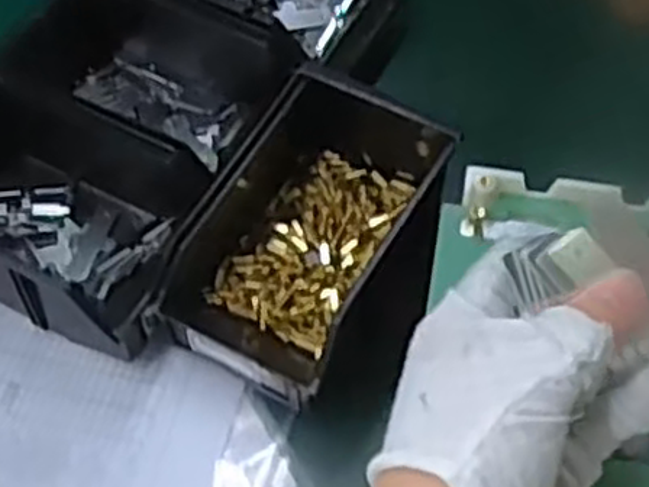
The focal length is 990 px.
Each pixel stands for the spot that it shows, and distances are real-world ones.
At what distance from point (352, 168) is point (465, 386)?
313 mm

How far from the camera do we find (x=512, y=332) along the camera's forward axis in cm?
31.8

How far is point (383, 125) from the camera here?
2.037ft

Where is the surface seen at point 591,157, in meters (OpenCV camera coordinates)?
(0.206, -0.066, 0.751)

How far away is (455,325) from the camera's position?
333 millimetres

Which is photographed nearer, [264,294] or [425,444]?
[425,444]

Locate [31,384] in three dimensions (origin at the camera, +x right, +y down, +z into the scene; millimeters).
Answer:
(-160, 76, 547)

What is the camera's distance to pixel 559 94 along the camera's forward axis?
29.32 inches

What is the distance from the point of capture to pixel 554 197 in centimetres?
43.2

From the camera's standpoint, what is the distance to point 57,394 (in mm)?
544

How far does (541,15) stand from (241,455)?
1.327ft

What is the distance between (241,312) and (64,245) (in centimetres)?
11.9

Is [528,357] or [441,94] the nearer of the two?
[528,357]

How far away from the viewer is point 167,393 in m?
0.544

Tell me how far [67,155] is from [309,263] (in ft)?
0.539

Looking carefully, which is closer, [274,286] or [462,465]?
[462,465]

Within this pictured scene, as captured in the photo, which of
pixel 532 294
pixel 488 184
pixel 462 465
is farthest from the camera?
pixel 488 184

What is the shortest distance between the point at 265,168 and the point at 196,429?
0.535ft

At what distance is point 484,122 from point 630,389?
452mm

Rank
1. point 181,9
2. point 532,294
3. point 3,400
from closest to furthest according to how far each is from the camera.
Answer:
1. point 532,294
2. point 3,400
3. point 181,9

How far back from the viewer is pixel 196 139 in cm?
63.0

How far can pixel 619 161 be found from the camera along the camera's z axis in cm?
74.7

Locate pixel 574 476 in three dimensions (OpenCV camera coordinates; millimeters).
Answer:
(84, 78, 334)
